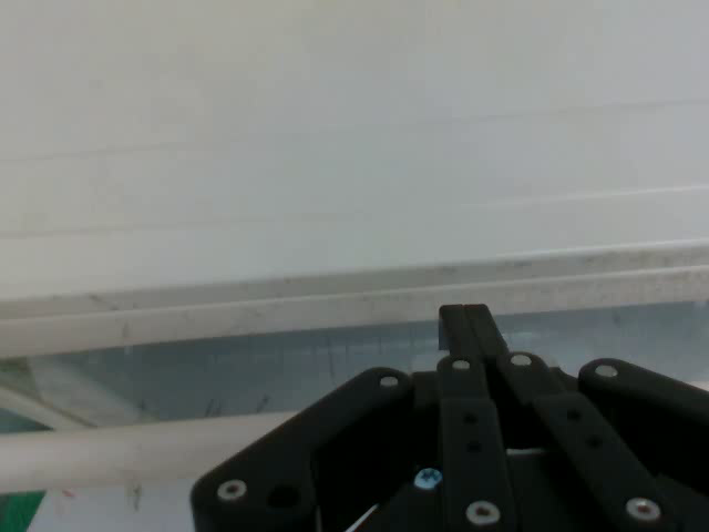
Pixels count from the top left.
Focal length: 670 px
* **real distance pixel column 141, row 214 to pixel column 324, row 184:** 64 mm
* **pixel column 441, row 65 range from camera:** 248 mm
* **est. distance pixel column 227, row 77 to pixel column 470, row 287:** 118 mm
* **pixel column 227, row 77 distance from viewpoint:** 249 mm
